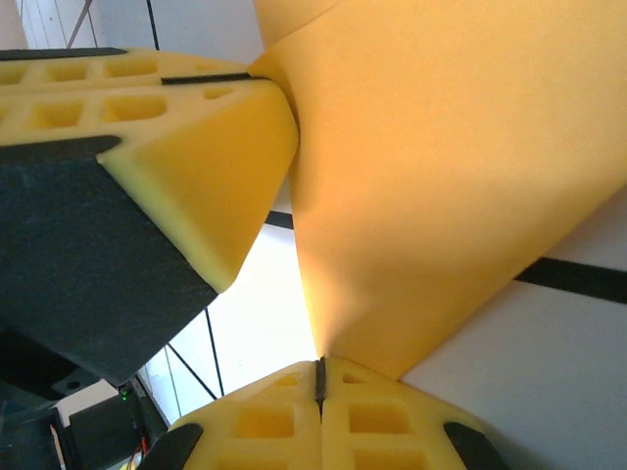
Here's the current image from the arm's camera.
Need the closer of the spot at pixel (28, 163) and the spot at pixel (386, 429) to the camera. Reply in plain English.
=> The spot at pixel (28, 163) is nearer.
Identify whichever of the spot at pixel (431, 365) and the spot at pixel (199, 24) lies farther from the camera. Reply in plain English.
=> The spot at pixel (199, 24) is the farther one.
The spot at pixel (480, 361) is less than 100 millimetres from camera, true?
=> yep
How far off is the spot at pixel (210, 264) from whoever took this picture? Reply in plain English.
=> 70 millimetres from the camera.
does the camera sit more than 40 millimetres from the spot at pixel (169, 316)
=> yep
Q: distance between the spot at pixel (431, 365) and the spot at pixel (386, 429)? Reply in plain English.
=> About 15 millimetres apart.
